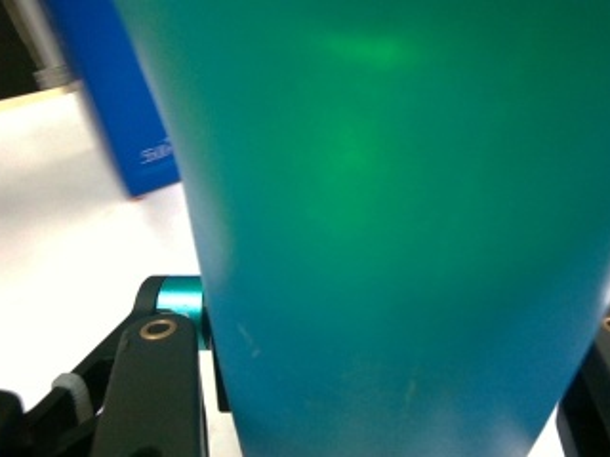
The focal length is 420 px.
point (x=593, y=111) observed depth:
0.038m
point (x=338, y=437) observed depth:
0.069m
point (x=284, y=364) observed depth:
0.064m
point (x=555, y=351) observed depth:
0.060m
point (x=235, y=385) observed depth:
0.076m
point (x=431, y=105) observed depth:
0.039m
